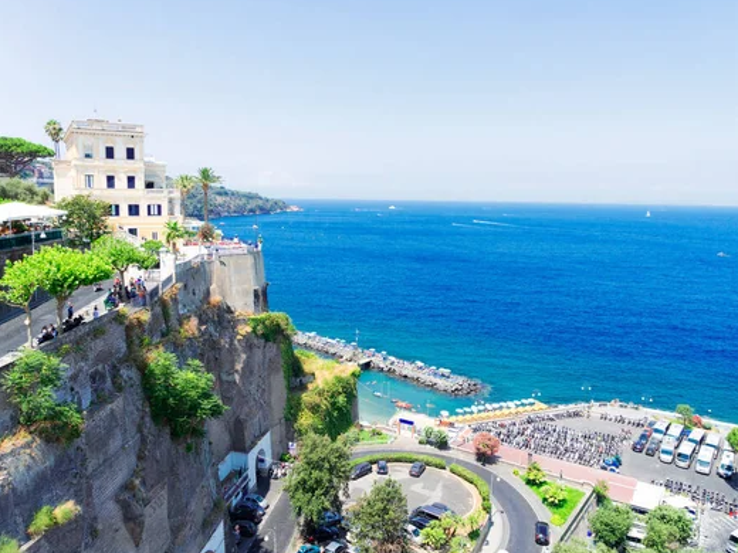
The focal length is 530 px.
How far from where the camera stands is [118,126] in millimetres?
52853

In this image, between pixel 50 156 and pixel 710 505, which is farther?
pixel 50 156

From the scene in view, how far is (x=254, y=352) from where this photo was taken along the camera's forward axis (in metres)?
45.5

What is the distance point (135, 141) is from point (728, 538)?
6230 cm

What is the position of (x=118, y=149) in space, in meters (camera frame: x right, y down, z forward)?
(-24.46, -12.41, 53.06)

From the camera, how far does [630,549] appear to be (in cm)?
3785

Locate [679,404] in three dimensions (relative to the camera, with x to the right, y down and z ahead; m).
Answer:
(40.75, 16.90, 68.66)

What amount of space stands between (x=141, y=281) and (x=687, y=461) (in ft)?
175

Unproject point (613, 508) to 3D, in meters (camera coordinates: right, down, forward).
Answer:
(18.49, 17.53, 39.67)

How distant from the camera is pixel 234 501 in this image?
133 ft

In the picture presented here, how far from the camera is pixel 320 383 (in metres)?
52.4

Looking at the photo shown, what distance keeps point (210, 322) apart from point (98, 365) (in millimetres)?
14734

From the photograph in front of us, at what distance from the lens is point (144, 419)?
28.7 meters

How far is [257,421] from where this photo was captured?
44.7 meters

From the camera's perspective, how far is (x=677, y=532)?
36.4m

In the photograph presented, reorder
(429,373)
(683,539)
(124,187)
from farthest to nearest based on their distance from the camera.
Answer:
(429,373) > (124,187) > (683,539)

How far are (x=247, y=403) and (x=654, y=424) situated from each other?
46.1 meters

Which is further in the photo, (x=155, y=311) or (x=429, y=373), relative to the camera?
(x=429, y=373)

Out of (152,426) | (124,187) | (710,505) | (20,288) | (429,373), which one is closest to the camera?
(20,288)

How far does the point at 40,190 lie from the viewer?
2364 inches

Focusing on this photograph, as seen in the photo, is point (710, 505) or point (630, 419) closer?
point (710, 505)

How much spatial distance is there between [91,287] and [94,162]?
65.4 ft

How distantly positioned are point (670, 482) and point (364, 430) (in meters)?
29.6
